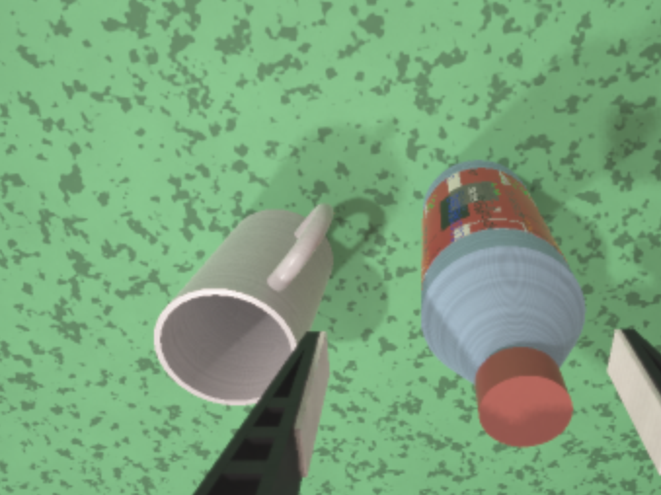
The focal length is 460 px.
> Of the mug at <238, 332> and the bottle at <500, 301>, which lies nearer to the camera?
bottle
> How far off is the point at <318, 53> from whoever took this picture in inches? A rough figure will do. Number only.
10
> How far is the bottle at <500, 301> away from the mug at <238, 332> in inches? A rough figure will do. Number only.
7
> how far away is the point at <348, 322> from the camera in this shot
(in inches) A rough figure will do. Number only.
13
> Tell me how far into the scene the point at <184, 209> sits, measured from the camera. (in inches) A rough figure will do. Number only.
13
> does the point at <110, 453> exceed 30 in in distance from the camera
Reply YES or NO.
NO
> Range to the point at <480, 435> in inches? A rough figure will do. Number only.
15
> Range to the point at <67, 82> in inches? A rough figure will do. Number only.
12
